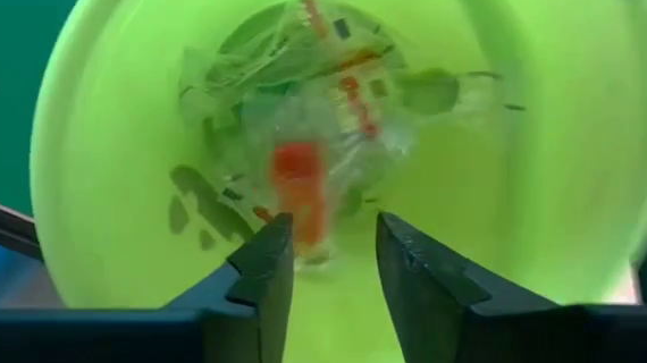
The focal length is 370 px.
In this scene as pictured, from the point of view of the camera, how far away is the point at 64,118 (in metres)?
0.065

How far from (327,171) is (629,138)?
95mm

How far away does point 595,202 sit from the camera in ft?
0.360

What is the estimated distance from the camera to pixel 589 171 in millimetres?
110

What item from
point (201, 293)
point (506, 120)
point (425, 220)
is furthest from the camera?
point (425, 220)

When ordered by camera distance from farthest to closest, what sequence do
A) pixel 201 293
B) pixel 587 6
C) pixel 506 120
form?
pixel 506 120 > pixel 587 6 > pixel 201 293

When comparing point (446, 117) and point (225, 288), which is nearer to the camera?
point (225, 288)

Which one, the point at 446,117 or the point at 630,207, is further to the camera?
the point at 446,117

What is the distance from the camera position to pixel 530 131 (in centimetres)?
12.7

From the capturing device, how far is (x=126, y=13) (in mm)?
63

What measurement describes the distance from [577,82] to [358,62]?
0.237 ft

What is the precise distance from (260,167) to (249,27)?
0.054m

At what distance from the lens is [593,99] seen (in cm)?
10.3

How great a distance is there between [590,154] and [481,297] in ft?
0.243

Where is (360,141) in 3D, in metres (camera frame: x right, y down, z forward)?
(0.015, -0.016, 0.151)

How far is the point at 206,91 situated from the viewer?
13.6cm

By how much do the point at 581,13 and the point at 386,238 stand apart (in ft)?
0.237

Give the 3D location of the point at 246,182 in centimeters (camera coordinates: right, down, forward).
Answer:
(-3.2, 0.0, 15.0)

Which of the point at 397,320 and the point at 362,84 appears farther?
the point at 362,84

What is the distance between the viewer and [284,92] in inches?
5.64

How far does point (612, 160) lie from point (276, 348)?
3.99 inches

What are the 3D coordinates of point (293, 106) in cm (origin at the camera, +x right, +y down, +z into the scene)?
(-1.2, -3.0, 14.4)

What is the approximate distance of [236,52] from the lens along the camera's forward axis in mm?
139
